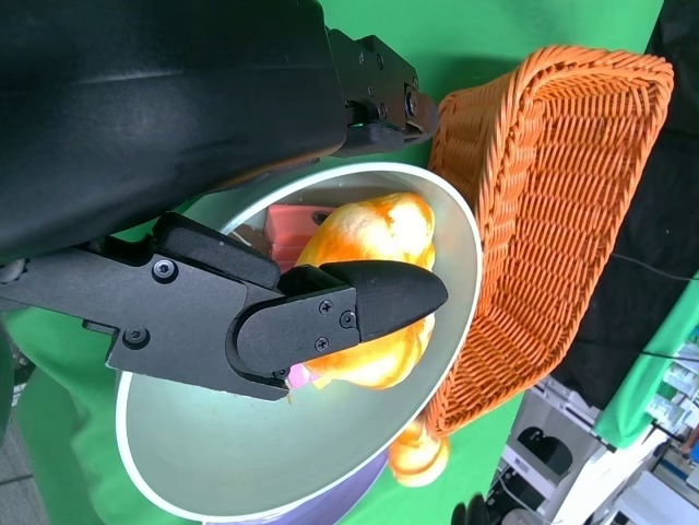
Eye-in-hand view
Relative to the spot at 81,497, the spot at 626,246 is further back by 0.55 m.
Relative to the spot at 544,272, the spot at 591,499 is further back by 0.88 m.
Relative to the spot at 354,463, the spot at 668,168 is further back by 0.46 m.
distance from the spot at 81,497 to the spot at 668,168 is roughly 0.91 m
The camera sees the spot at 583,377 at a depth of 0.96 m.
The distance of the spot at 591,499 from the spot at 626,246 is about 0.91 m.
